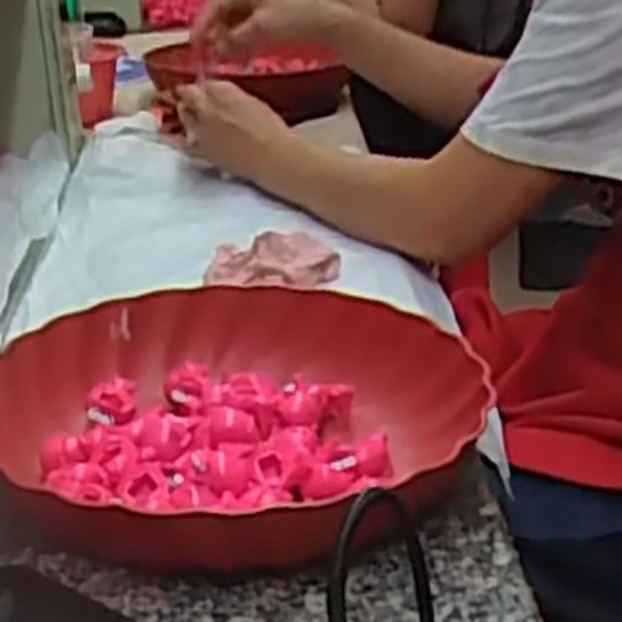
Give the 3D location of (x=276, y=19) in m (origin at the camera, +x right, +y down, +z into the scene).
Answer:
(-0.036, -0.291, 1.207)

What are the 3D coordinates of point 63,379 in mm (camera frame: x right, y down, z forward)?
(-137, 38, 639)

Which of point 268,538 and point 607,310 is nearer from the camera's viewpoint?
point 268,538

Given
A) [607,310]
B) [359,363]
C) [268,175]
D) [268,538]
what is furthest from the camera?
[268,175]

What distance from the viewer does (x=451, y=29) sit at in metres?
2.047

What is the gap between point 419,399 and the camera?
0.615m

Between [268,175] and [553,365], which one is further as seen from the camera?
[268,175]

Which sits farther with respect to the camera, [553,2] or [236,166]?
[236,166]

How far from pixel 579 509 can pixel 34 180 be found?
52.4 centimetres

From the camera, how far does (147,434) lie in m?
0.571

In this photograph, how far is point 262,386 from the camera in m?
0.599

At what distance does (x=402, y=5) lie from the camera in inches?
77.05

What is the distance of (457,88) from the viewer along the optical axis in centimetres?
139.8

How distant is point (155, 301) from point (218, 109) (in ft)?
1.425

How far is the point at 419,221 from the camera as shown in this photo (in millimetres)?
834

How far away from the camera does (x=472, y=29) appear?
6.634ft

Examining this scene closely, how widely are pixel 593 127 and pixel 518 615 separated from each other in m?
0.392

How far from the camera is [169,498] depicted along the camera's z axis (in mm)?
532

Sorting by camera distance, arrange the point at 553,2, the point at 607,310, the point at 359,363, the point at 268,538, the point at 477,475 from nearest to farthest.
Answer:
the point at 268,538 < the point at 477,475 < the point at 359,363 < the point at 553,2 < the point at 607,310

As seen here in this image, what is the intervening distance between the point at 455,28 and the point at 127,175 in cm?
106.3

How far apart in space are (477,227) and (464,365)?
0.768 feet

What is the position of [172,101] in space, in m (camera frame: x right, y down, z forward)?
(-0.143, -0.214, 1.219)

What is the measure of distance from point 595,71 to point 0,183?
52.3 centimetres
